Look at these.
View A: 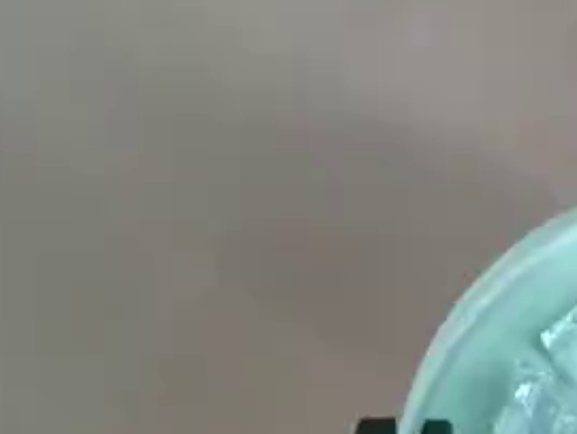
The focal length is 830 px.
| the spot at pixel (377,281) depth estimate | 17.2 inches |
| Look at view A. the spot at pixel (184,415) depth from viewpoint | 19.1 inches |
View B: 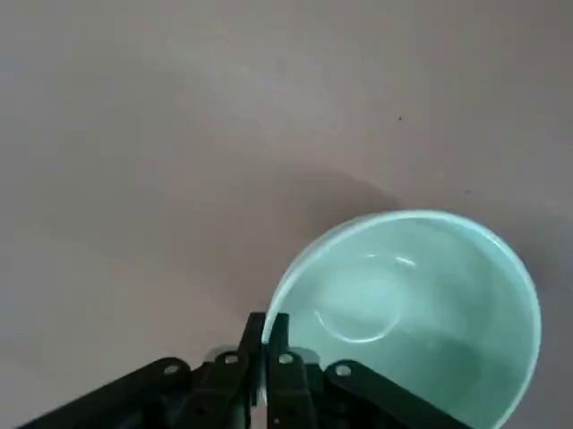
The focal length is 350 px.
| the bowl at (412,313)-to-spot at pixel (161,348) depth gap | 2.6 inches |
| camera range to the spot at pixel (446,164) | 7.7 inches |
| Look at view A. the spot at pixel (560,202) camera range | 15.6 inches |
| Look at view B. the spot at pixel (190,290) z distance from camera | 9.7 inches |
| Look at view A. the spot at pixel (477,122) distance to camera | 16.5 inches |
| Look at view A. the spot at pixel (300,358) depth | 17.9 inches |
